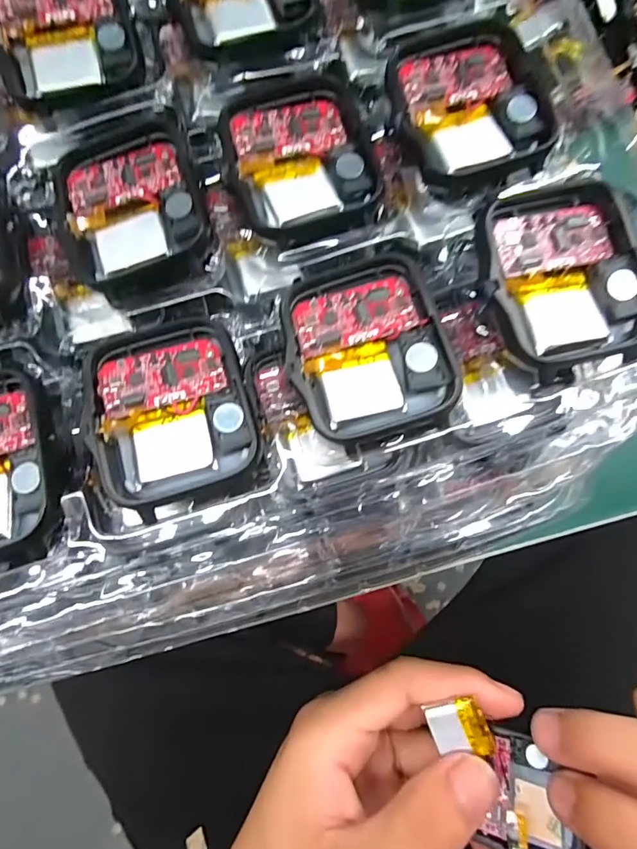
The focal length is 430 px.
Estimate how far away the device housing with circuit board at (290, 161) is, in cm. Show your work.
Endpoints: (262, 80), (315, 242)
Actual span: about 4.6 cm
Span in the image = sqrt((315 - 262)^2 + (242 - 80)^2) = 170 px
Depth = focal length * actual span / span in the image = 430 * 4.6 / 170 = 11.6 cm
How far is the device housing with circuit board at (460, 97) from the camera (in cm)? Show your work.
Endpoints: (442, 26), (497, 186)
Actual span: about 4.5 cm
Span in the image = sqrt((497 - 442)^2 + (186 - 26)^2) = 169 px
Depth = focal length * actual span / span in the image = 430 * 4.5 / 169 = 11.4 cm
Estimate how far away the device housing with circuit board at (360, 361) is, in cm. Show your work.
Endpoints: (334, 269), (392, 436)
Actual span: about 4.4 cm
Span in the image = sqrt((392 - 334)^2 + (436 - 269)^2) = 177 px
Depth = focal length * actual span / span in the image = 430 * 4.4 / 177 = 10.7 cm
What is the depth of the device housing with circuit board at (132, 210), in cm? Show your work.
Endpoints: (106, 134), (151, 291)
Actual span: about 4.3 cm
Span in the image = sqrt((151 - 106)^2 + (291 - 134)^2) = 163 px
Depth = focal length * actual span / span in the image = 430 * 4.3 / 163 = 11.3 cm
